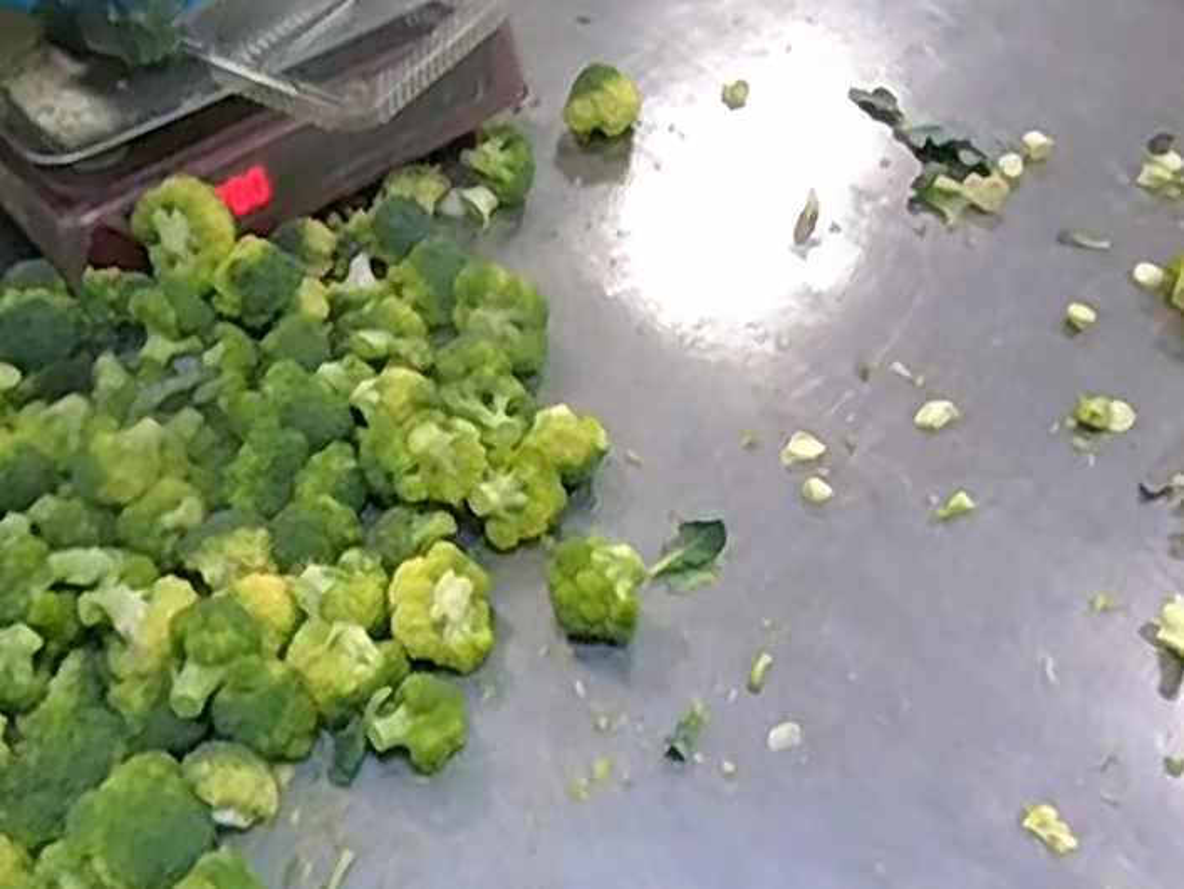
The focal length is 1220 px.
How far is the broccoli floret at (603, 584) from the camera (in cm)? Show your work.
Endpoints: (595, 535), (595, 641)
True size ≈ 5.0 cm
Size in the image = 641 - 535 = 106 px
Distance from the camera = focal length · true size / size in the image = 1220 · 5.0 / 106 = 57.5 cm
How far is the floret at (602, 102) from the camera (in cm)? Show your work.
Endpoints: (565, 102), (642, 102)
True size ≈ 5.3 cm
Size in the image = 642 - 565 = 77 px
Distance from the camera = focal length · true size / size in the image = 1220 · 5.3 / 77 = 84.0 cm
